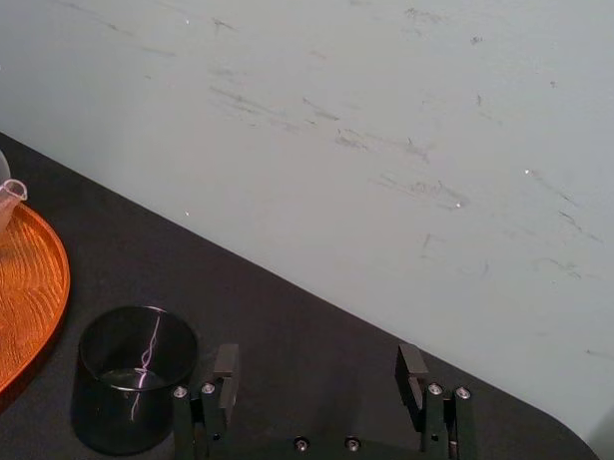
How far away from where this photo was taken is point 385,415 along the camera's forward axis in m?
0.32

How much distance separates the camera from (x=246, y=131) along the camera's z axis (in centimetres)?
41.1

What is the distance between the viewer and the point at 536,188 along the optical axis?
0.35 meters

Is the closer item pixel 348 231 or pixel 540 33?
pixel 540 33

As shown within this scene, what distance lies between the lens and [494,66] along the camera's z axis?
333 mm

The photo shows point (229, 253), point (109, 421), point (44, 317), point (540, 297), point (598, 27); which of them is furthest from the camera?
point (229, 253)

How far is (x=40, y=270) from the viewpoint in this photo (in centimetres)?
31.8

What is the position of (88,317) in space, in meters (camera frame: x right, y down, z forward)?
(-0.169, 0.068, 0.299)

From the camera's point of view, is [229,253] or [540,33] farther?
[229,253]

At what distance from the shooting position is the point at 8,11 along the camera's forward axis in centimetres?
44.9

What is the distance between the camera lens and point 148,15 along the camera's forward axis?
15.81 inches

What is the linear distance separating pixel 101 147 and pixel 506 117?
439 mm

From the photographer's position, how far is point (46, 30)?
0.44 metres

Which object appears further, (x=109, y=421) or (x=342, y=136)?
(x=342, y=136)

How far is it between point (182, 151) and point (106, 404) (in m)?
0.30

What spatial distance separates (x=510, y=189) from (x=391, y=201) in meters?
0.11

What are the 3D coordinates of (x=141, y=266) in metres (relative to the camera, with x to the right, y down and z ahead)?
(-0.158, 0.035, 0.373)

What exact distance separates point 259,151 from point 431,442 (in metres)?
0.33

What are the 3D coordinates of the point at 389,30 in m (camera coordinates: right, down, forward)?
(0.072, -0.175, 0.346)

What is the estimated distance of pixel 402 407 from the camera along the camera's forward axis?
33.4 centimetres

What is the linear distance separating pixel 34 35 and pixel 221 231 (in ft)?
1.01

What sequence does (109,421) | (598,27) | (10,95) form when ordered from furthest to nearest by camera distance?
1. (10,95)
2. (598,27)
3. (109,421)

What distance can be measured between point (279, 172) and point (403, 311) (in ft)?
0.66
